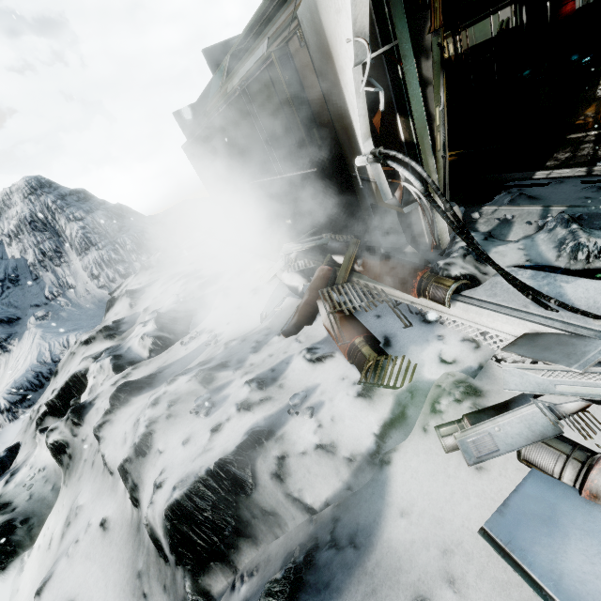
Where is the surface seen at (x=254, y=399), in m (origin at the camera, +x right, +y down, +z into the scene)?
(-0.45, 0.96, 2.92)

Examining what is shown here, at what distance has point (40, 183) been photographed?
12.3 metres

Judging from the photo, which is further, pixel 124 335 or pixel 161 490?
pixel 124 335

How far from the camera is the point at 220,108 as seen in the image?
228 inches

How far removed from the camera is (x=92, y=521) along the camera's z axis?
125 inches

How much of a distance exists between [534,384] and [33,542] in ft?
20.3

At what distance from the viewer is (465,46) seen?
9266mm

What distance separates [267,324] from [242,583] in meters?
2.82

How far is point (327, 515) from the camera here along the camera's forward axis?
2.24 m

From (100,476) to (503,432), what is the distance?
13.9ft

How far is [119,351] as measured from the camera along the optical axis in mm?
5504

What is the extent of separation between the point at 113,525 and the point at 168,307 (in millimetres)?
4419

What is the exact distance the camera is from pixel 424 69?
107 inches

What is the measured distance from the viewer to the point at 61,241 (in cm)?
1183

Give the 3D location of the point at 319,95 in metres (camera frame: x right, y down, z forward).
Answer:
(0.24, -2.61, 3.82)

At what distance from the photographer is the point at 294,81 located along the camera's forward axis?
396 cm

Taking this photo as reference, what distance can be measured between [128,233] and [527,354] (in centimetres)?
1364

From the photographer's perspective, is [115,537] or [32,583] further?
[32,583]

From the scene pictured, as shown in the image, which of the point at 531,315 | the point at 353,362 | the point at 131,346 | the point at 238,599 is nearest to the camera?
the point at 238,599

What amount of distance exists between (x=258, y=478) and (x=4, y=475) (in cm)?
595

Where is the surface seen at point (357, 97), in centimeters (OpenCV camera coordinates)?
(48, -174, 256)

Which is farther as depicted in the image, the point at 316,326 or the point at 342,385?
the point at 316,326

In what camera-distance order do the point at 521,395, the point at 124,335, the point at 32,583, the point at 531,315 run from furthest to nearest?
the point at 124,335 > the point at 32,583 > the point at 531,315 > the point at 521,395
